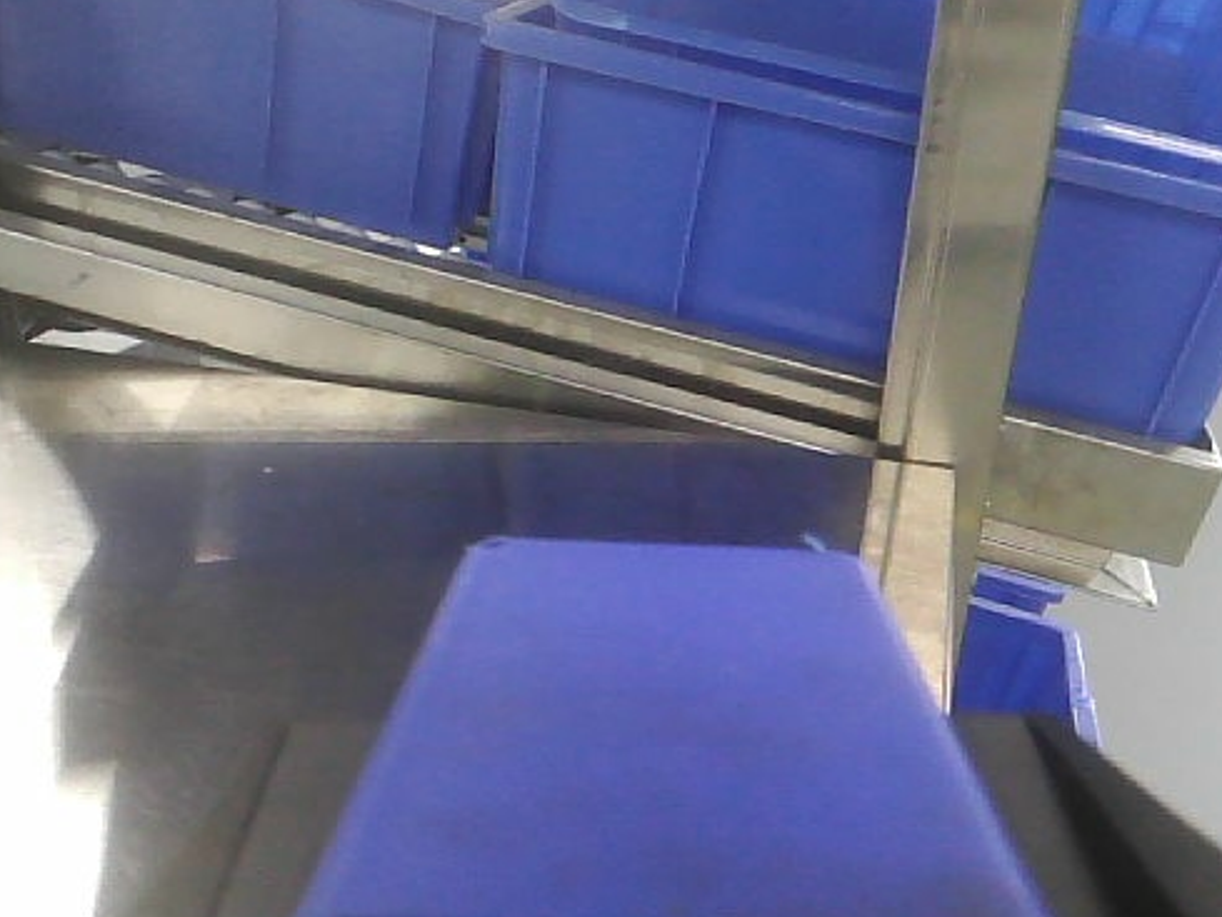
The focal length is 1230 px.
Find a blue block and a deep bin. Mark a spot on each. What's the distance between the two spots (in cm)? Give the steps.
Blue block: pixel (670, 845), depth ≈ 7.5 cm
Deep bin: pixel (1193, 83), depth ≈ 87.6 cm
Gap across the image ≈ 47.8 cm
Depth gap = 87.6 - 7.5 = 80.1 cm
Distance = sqrt(gap across the image^2 + depth gap^2) = sqrt(47.8^2 + 80.1^2) = 93.3 cm
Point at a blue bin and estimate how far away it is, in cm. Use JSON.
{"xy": [283, 56], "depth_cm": 76.8}
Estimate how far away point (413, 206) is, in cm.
80.6
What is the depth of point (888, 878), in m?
0.072
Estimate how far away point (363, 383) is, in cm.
73.1
